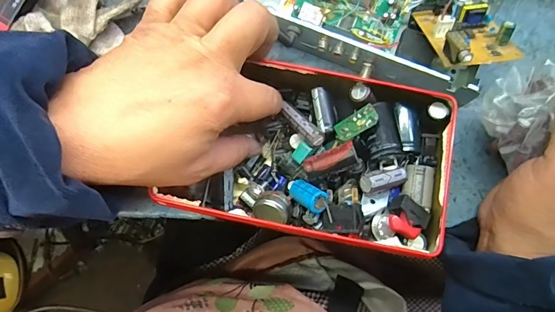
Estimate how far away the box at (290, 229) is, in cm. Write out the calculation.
Edge pixels: (148, 188), (442, 247)
Physical span ≈ 22.6 cm
Apparent span = √((442 - 148)² + (247 - 188)²) = 300 px
Focal length ≈ 380 px
Depth = focal length × physical span / apparent span = 380 × 22.6 / 300 = 28.6 cm
